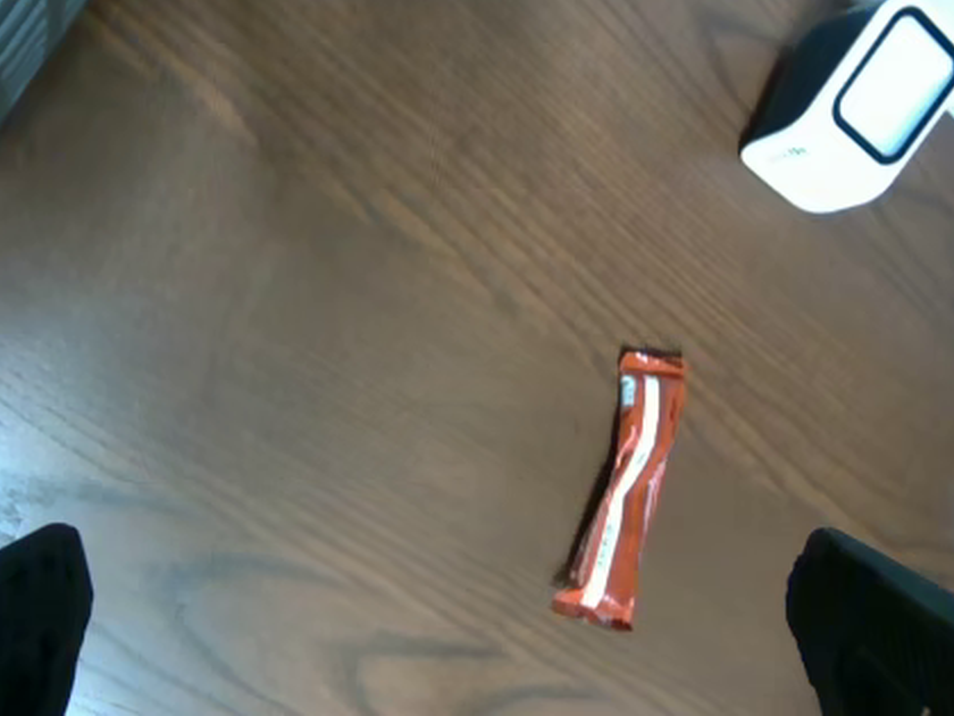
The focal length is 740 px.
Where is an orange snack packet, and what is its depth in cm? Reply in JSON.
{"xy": [598, 598], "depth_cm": 45.3}
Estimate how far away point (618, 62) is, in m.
0.48
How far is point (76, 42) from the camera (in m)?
0.36
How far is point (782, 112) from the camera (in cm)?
49.3
